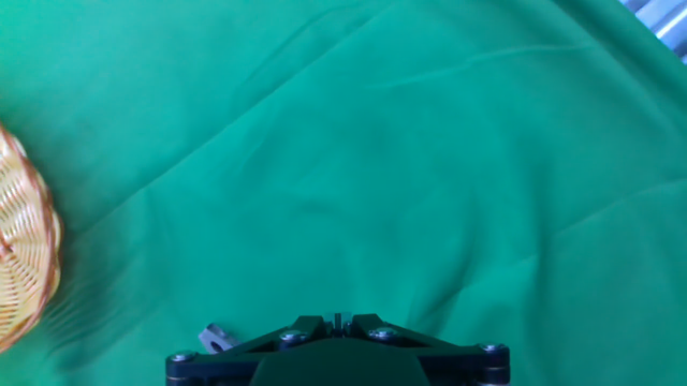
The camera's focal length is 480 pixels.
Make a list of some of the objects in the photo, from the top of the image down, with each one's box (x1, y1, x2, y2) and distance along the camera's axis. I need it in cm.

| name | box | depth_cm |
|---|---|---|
| green cloth | [0, 0, 687, 386] | 31.1 |
| wicker basket | [0, 125, 61, 353] | 32.9 |
| gray metal block | [199, 324, 240, 355] | 32.4 |

